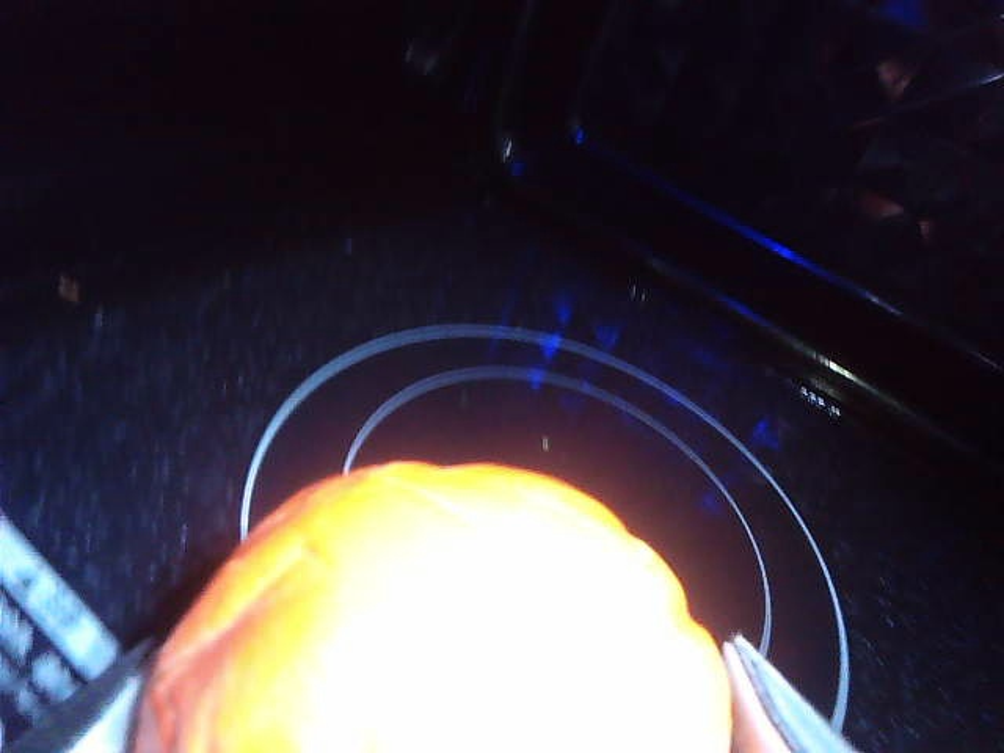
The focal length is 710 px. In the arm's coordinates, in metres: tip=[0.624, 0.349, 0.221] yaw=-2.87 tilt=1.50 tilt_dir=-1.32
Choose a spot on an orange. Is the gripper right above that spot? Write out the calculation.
Orange: at (454, 596)
Where the gripper would land: (444, 651)
Offset right in the image ≈ -0.004 m
Offset up in the image ≈ -0.007 m, ignoring height (the point only appears above the landing spot because of the viewpoint)
Image right, in the arm's axes = (cos(yaw), sin(yaw)) = (cos(-2.87), sin(-2.87)) = (-0.963, -0.268)
Image up, in the arm's axes = (-sin(yaw), cos(yaw)) = (0.268, -0.963)
Move = offset right · image right + offset up · image up = -0.004 · (-0.963, -0.268) + (-0.007) · (0.268, -0.963) = (0.002, 0.008) m
Goal = tip + move = (0.624, 0.349) + (0.002, 0.008) = (0.626, 0.357) m
Distance to move = √(0.002² + 0.008²) = 0.008 m
Lined up (within 0.02 m)? 0.008 < 0.02, so yes
